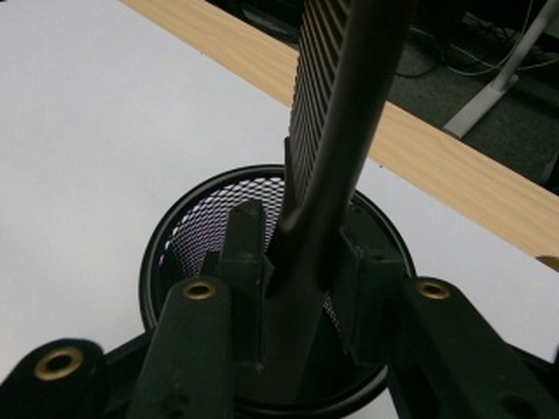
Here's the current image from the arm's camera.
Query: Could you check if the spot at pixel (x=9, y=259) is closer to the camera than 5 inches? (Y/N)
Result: N
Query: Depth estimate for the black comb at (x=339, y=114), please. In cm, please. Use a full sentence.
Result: From the lens, the black comb at (x=339, y=114) is about 6.5 centimetres away.
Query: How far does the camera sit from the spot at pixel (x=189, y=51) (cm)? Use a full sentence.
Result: The spot at pixel (x=189, y=51) is at a depth of 35.2 centimetres.
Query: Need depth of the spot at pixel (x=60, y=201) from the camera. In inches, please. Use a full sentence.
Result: Along the camera's viewing axis, the spot at pixel (x=60, y=201) is 9.6 inches out.
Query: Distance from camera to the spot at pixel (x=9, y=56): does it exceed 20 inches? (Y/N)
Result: N
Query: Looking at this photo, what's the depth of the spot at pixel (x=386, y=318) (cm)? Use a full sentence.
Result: The camera is separated from the spot at pixel (x=386, y=318) by 8.0 centimetres.
